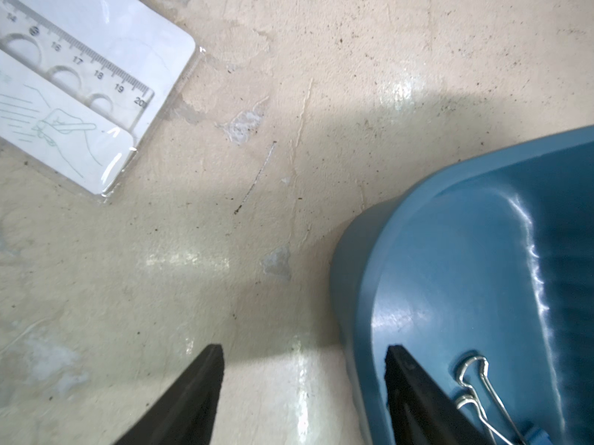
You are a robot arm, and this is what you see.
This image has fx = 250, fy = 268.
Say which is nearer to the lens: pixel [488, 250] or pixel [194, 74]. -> pixel [194, 74]
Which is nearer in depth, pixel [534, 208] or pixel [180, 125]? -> pixel [180, 125]
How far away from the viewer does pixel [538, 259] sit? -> 149 millimeters
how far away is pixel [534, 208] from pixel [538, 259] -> 31 millimeters
